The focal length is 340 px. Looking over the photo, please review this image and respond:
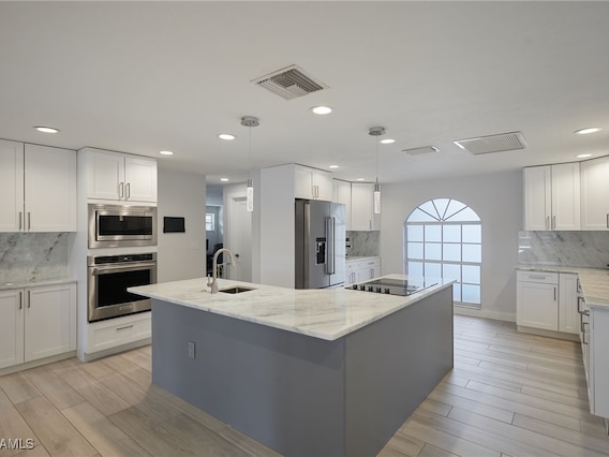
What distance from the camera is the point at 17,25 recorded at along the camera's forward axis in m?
1.47

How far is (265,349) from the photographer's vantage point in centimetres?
225

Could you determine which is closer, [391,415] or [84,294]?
[391,415]

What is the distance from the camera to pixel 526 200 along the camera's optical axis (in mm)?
4807

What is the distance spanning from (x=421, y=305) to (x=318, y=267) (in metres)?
1.98

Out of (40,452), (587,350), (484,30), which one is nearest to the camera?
(484,30)

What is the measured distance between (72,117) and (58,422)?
2.30 meters

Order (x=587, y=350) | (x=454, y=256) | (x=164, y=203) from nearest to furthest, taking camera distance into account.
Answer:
1. (x=587, y=350)
2. (x=164, y=203)
3. (x=454, y=256)

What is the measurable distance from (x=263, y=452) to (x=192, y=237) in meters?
3.89

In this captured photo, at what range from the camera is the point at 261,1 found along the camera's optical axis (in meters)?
1.32

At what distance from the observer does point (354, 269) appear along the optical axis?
6046mm

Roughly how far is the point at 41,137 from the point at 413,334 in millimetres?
3836

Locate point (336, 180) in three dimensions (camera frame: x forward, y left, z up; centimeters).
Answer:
(583, -54, 81)

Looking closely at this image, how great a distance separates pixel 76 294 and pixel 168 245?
1528 millimetres

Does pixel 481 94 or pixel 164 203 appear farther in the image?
pixel 164 203

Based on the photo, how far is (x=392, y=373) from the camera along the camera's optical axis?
7.83 ft

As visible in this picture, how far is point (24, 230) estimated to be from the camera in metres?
3.46

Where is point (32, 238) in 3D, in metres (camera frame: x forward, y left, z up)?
(3.82, 3.03, -0.11)

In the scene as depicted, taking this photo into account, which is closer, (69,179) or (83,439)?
(83,439)

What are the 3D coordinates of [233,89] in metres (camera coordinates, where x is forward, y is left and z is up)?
(2.13, 0.44, 0.86)

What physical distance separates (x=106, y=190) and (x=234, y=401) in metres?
2.73

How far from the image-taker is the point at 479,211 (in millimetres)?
5635

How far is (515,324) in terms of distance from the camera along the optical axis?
16.9 ft
